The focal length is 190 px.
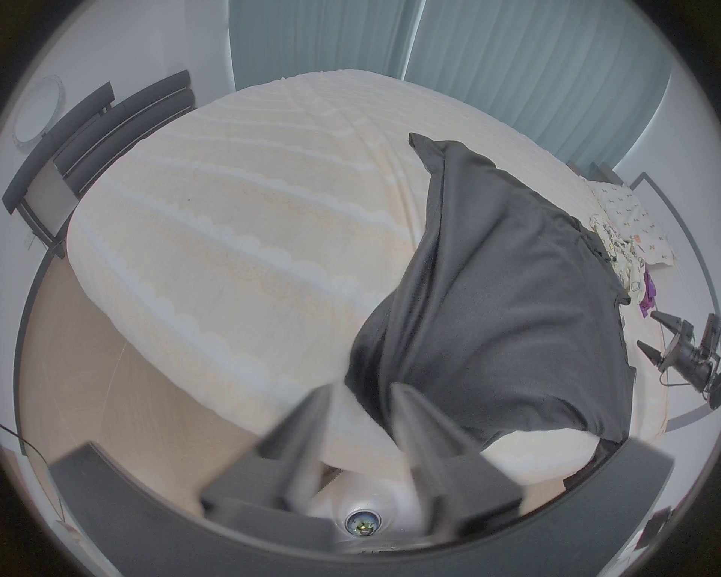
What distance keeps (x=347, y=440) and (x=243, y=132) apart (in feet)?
1.34

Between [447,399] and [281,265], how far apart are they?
0.14 metres

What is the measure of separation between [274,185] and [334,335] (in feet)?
0.54

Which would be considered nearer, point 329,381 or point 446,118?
point 329,381

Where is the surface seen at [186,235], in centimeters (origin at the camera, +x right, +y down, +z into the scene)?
(-15.5, -4.7, 13.5)

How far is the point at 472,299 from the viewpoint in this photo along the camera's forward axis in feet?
0.46

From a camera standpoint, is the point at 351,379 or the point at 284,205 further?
the point at 284,205

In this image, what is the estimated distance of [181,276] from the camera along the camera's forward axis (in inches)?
4.73

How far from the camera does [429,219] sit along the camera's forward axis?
6.89 inches

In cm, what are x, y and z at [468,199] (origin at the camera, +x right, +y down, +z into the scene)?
(12.8, -10.5, 19.9)

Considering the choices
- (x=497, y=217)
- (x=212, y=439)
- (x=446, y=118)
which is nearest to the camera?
(x=212, y=439)

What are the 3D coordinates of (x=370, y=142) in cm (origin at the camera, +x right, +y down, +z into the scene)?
(1.6, -20.8, 23.8)

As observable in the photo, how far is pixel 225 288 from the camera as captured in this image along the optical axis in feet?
0.40

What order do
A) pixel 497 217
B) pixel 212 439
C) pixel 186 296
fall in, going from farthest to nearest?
pixel 497 217 > pixel 186 296 > pixel 212 439

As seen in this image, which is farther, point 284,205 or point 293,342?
point 284,205

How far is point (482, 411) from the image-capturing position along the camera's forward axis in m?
0.10

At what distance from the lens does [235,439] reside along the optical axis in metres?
0.09

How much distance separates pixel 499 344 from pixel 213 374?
0.659 feet

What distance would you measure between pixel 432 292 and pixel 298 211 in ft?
0.43

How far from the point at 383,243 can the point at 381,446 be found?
0.484ft

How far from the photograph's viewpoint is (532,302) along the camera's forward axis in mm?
152

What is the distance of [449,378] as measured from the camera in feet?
0.36

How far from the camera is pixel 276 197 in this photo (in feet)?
0.55
